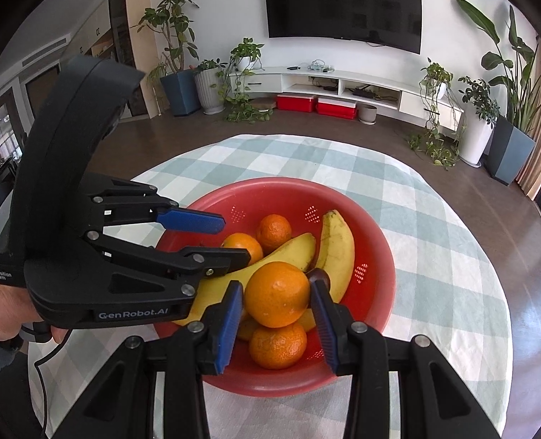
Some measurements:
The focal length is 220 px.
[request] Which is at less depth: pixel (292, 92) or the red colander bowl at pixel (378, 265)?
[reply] The red colander bowl at pixel (378, 265).
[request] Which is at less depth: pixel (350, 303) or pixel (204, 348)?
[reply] Pixel (204, 348).
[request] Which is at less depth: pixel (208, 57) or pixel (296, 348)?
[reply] Pixel (296, 348).
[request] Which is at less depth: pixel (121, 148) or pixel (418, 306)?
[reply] Pixel (418, 306).
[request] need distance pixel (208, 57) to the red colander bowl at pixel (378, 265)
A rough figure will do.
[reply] 2558 mm.
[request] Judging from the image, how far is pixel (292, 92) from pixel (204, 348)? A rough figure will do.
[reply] 2009 mm.
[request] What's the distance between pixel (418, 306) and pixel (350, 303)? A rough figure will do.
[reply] 84 mm.
